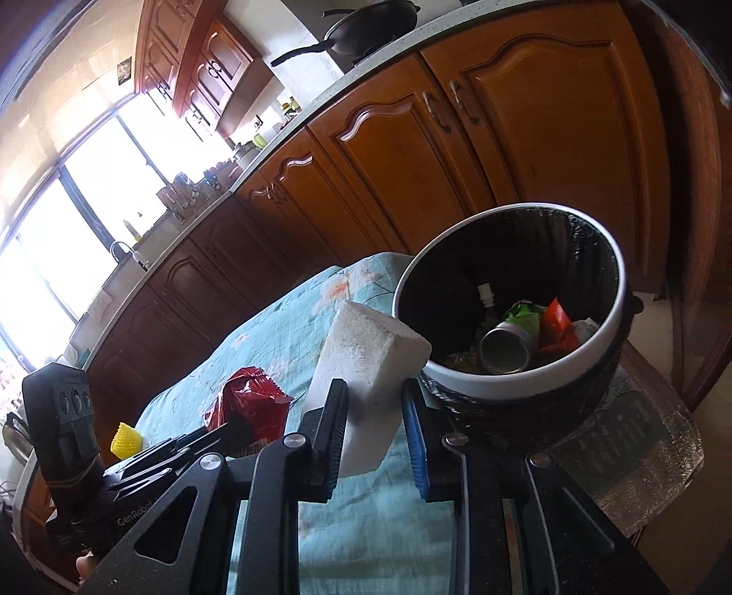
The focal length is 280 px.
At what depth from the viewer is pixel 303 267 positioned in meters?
1.61

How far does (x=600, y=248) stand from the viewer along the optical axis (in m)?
0.17

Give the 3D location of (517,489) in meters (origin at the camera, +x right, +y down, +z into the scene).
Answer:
(0.042, 0.051, 0.061)

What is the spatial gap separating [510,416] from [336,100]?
788 mm

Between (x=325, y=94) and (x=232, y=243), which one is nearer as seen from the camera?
(x=325, y=94)

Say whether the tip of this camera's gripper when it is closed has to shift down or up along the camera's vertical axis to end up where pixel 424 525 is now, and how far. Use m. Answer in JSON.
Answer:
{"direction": "down", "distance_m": 0.087}

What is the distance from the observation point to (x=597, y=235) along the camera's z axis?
0.17m

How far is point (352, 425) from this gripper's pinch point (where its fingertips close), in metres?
0.02

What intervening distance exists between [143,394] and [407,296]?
1640 mm

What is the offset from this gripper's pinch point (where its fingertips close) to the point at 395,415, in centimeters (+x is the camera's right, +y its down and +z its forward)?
(1.1, 1.4, 0.4)

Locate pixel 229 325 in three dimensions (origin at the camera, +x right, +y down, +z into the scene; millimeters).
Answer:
(-802, 69, 1469)

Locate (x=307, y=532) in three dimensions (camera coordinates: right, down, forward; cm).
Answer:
(-4.7, 16.2, 16.0)

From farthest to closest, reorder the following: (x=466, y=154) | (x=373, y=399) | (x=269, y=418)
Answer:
(x=466, y=154) → (x=269, y=418) → (x=373, y=399)

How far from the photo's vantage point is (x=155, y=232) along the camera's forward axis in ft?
4.68

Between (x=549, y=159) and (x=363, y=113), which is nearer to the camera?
(x=549, y=159)

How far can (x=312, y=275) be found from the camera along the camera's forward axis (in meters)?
1.62

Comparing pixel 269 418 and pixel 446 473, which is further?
pixel 269 418

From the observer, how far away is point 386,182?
30.02 inches

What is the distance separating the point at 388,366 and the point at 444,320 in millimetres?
183

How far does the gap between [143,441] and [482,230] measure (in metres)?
0.79

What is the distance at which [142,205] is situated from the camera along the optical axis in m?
1.41

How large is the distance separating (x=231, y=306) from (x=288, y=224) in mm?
580

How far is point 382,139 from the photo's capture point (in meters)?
0.64

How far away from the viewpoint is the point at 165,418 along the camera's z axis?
462mm

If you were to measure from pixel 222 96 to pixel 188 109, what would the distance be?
0.53 metres

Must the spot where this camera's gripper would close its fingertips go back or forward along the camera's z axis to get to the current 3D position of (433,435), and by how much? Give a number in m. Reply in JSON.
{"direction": "back", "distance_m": 0.046}

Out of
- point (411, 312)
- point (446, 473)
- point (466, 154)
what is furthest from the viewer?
point (466, 154)
